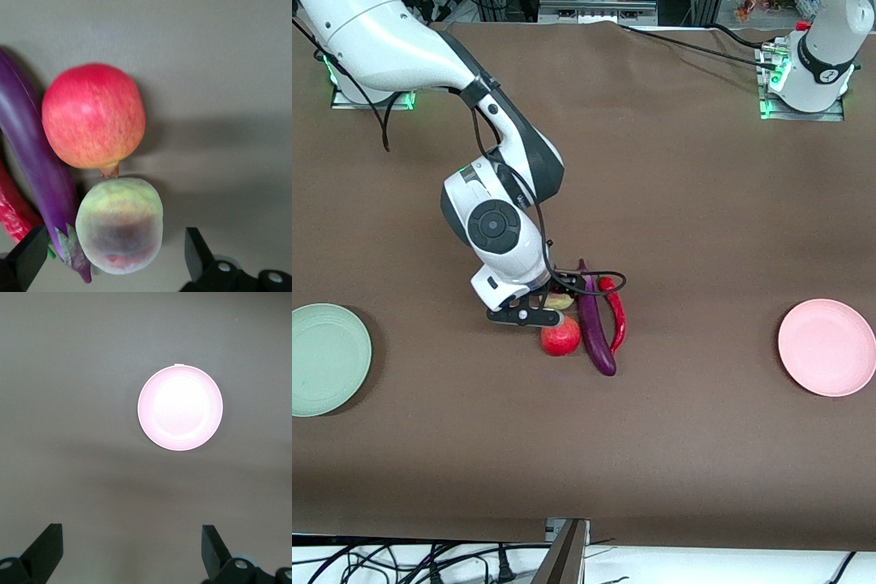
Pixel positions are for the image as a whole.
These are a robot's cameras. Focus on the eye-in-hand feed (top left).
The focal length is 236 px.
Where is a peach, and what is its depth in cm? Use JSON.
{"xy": [119, 225], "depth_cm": 16.9}
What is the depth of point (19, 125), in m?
0.193
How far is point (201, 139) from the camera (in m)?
0.212
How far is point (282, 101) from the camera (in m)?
0.197
